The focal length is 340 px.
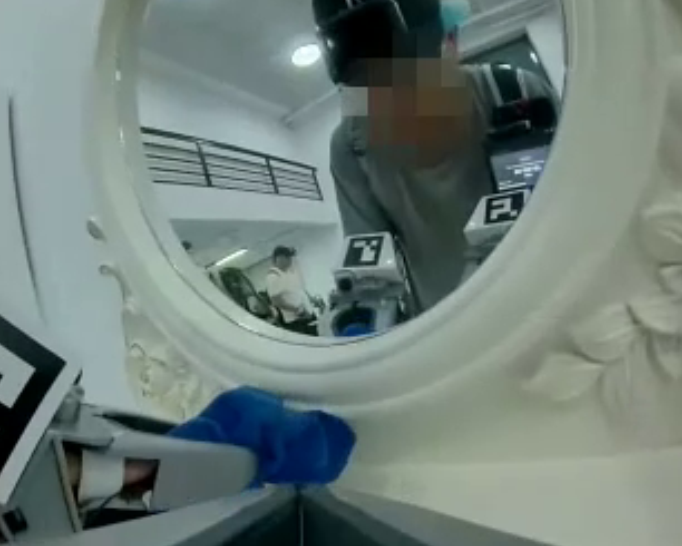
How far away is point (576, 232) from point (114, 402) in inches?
27.82

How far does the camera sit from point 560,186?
0.517 feet

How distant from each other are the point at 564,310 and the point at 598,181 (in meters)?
0.066

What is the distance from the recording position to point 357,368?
21.2 centimetres

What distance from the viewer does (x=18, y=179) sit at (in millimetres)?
683

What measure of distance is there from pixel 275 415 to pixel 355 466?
0.092m

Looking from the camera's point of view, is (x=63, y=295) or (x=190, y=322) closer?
(x=190, y=322)

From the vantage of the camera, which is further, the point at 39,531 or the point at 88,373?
the point at 88,373

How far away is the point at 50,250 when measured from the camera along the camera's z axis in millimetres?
595

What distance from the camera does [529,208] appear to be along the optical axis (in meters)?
0.171

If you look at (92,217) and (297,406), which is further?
(92,217)

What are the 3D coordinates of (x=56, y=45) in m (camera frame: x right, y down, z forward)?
(-0.552, -0.489, 0.489)

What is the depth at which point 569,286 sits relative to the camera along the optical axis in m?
0.156

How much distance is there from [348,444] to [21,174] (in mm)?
1053

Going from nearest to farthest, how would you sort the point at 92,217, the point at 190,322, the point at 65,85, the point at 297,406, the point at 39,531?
the point at 39,531 → the point at 297,406 → the point at 190,322 → the point at 92,217 → the point at 65,85

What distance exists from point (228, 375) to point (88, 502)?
174 mm

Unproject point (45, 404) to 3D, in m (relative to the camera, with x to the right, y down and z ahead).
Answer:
(-0.101, 0.043, 0.084)

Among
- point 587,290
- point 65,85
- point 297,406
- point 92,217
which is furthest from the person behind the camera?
point 65,85

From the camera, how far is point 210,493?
5.82 inches

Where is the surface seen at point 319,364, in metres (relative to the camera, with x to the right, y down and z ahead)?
(-0.014, 0.064, 0.228)

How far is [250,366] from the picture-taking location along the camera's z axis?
0.844ft

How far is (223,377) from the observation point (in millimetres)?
277

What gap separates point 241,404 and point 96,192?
0.348m
